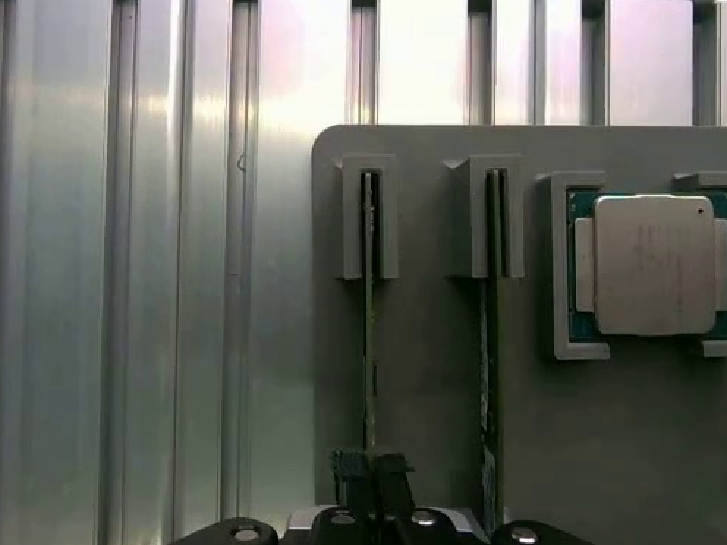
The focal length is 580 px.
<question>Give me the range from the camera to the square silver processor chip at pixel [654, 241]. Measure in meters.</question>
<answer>Somewhere near 0.175 m.</answer>
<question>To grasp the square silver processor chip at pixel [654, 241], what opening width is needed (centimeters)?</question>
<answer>3.8 cm or so.</answer>
